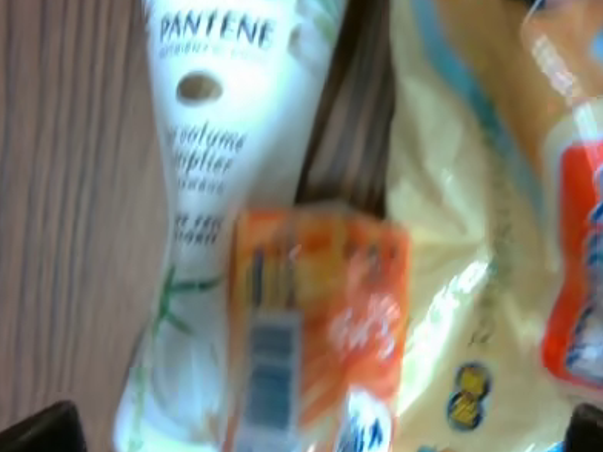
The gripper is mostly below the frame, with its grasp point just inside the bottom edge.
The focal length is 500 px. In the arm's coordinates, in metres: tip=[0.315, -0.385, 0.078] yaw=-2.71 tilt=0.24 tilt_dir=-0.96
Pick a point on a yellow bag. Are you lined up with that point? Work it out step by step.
Yellow bag: pixel (511, 283)
Going straight down, the gripper lands at: (327, 365)
Offset right in the image ≈ 0.054 m
Offset up in the image ≈ 0.014 m
Image right, in the arm's axes = (cos(yaw), sin(yaw)) = (cos(-2.71), sin(-2.71)) = (-0.908, -0.418)
Image up, in the arm's axes = (-sin(yaw), cos(yaw)) = (0.418, -0.908)
Move = offset right × image right + offset up × image up = 0.054 × (-0.908, -0.418) + 0.014 × (0.418, -0.908) = (-0.043, -0.035) m
Goal = tip + move = (0.315, -0.385) + (-0.043, -0.035) = (0.272, -0.420) m
Length of the move = √((-0.043)² + (-0.035)²) = 0.055 m
Lined up (within 0.02 m)? 0.055 ≥ 0.02, so no
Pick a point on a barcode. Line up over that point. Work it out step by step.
Barcode: pixel (273, 351)
Going straight down, the gripper lands at: (327, 365)
Offset right in the image ≈ -0.014 m
Offset up in the image ≈ 0.004 m
Image right, in the arm's axes = (cos(yaw), sin(yaw)) = (cos(-2.71), sin(-2.71)) = (-0.908, -0.418)
Image up, in the arm's axes = (-sin(yaw), cos(yaw)) = (0.418, -0.908)
Move = offset right × image right + offset up × image up = -0.014 × (-0.908, -0.418) + 0.004 × (0.418, -0.908) = (0.014, 0.002) m
Goal = tip + move = (0.315, -0.385) + (0.014, 0.002) = (0.329, -0.383) m
Length of the move = √(0.014² + 0.002²) = 0.014 m
Lined up before the move (within 0.02 m)? 0.014 < 0.02, so yes
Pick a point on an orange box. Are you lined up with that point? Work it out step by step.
Orange box: pixel (349, 343)
Going straight down, the gripper lands at: (327, 365)
Offset right in the image ≈ 0.005 m
Offset up in the image ≈ 0.002 m
Image right, in the arm's axes = (cos(yaw), sin(yaw)) = (cos(-2.71), sin(-2.71)) = (-0.908, -0.418)
Image up, in the arm's axes = (-sin(yaw), cos(yaw)) = (0.418, -0.908)
Move = offset right × image right + offset up × image up = 0.005 × (-0.908, -0.418) + 0.002 × (0.418, -0.908) = (-0.004, -0.004) m
Goal = tip + move = (0.315, -0.385) + (-0.004, -0.004) = (0.311, -0.389) m
Length of the move = √((-0.004)² + (-0.004)²) = 0.006 m
Lined up (within 0.02 m)? 0.006 < 0.02, so yes
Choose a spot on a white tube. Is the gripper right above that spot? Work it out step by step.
White tube: pixel (211, 159)
Going straight down, the gripper lands at: (327, 365)
Offset right in the image ≈ -0.030 m
Offset up in the image ≈ 0.050 m
Image right, in the arm's axes = (cos(yaw), sin(yaw)) = (cos(-2.71), sin(-2.71)) = (-0.908, -0.418)
Image up, in the arm's axes = (-sin(yaw), cos(yaw)) = (0.418, -0.908)
Move = offset right × image right + offset up × image up = -0.030 × (-0.908, -0.418) + 0.050 × (0.418, -0.908) = (0.048, -0.033) m
Goal = tip + move = (0.315, -0.385) + (0.048, -0.033) = (0.363, -0.418) m
Length of the move = √(0.048² + (-0.033)²) = 0.058 m
Lined up (within 0.02 m)? 0.058 ≥ 0.02, so no
